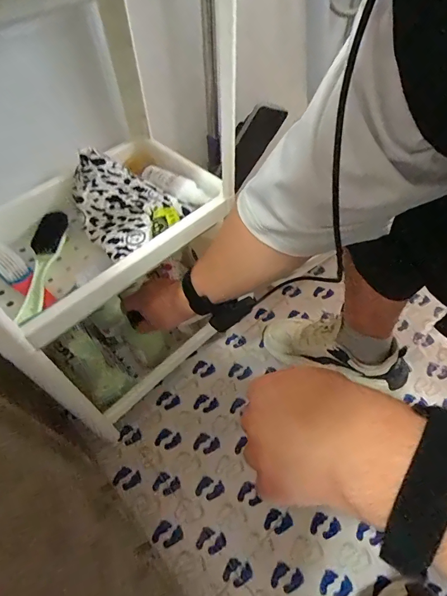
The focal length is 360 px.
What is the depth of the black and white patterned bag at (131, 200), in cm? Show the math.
Endpoints: (79, 151), (184, 217)
Real size ≈ 18.3 cm
Apparent size = √((184 − 79)² + (217 − 151)²) = 124 px
Distance = focal length × real size / apparent size = 360 × 18.3 / 124 = 53.1 cm
